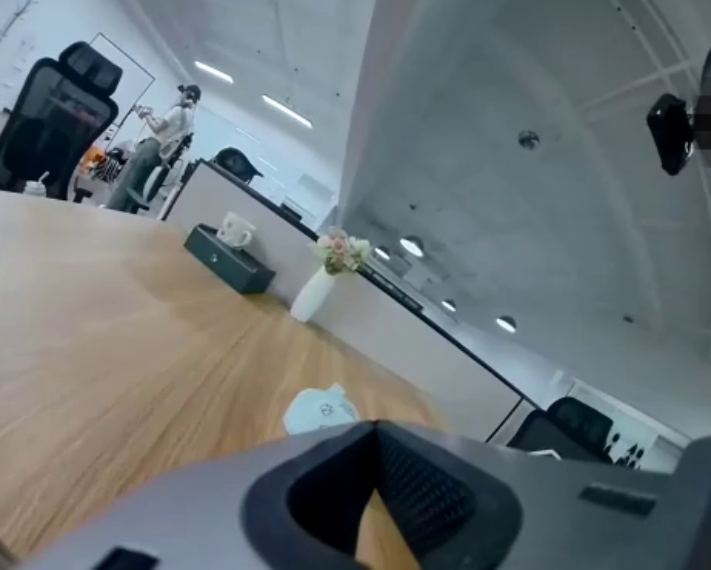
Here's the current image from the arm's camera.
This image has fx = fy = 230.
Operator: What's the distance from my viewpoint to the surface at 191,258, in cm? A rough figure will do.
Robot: 56 cm
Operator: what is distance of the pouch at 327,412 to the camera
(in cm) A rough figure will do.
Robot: 26 cm
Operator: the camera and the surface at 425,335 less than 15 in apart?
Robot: No
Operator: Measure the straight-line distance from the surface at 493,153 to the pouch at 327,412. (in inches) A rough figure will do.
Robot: 135 in
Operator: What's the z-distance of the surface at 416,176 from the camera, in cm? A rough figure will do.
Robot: 399 cm
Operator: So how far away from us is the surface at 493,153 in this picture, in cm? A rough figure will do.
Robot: 249 cm
